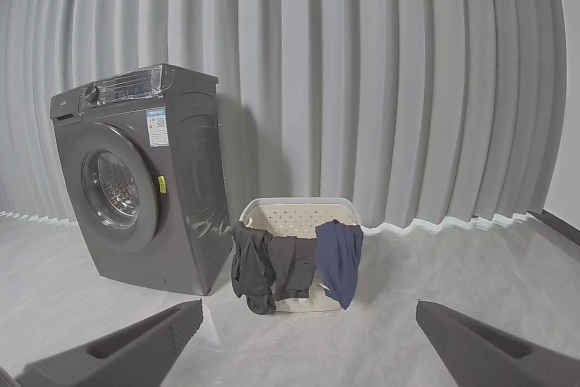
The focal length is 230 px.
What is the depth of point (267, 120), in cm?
112.0
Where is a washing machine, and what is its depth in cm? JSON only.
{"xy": [137, 137], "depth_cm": 61.2}
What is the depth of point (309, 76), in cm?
102.3
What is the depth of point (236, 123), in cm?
115.0
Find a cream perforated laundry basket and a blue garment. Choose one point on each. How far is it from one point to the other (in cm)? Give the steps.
Cream perforated laundry basket: at (296, 217), depth ≈ 91.4 cm
Blue garment: at (337, 241), depth ≈ 62.8 cm
Difference across the image ≈ 12.7 cm
Depth difference = 91.4 - 62.8 = 28.6 cm
Distance = √(difference across the image² + depth difference²) = √(12.7² + 28.6²) = 31.3 cm
